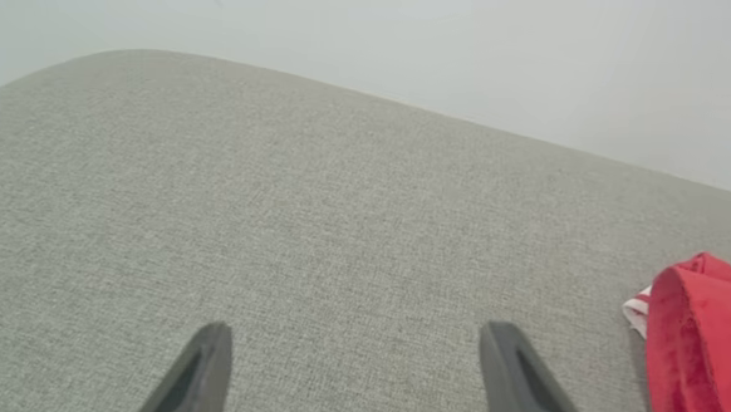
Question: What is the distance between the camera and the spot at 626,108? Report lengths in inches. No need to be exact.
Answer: 25 in.

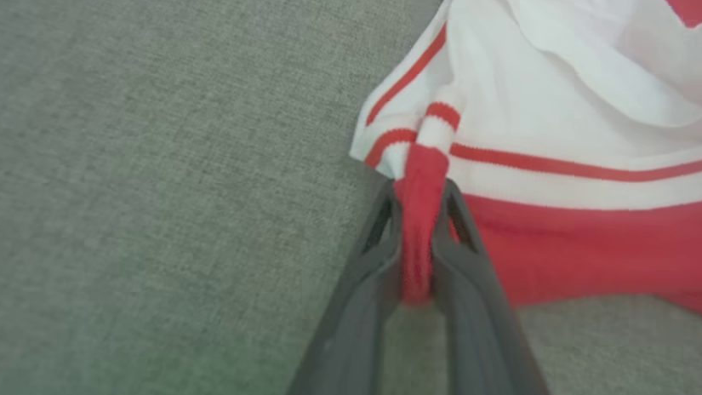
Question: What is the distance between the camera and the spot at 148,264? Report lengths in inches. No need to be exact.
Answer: 4 in.

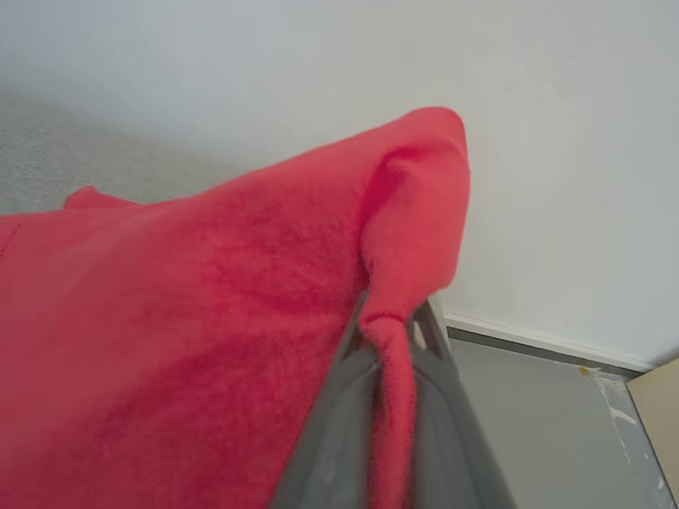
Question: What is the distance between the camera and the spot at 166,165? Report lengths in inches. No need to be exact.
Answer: 12 in.

